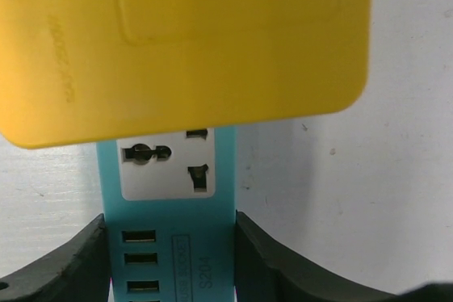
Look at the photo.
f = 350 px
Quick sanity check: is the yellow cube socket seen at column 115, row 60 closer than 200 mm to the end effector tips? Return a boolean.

true

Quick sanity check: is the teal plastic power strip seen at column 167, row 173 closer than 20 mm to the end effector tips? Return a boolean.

false

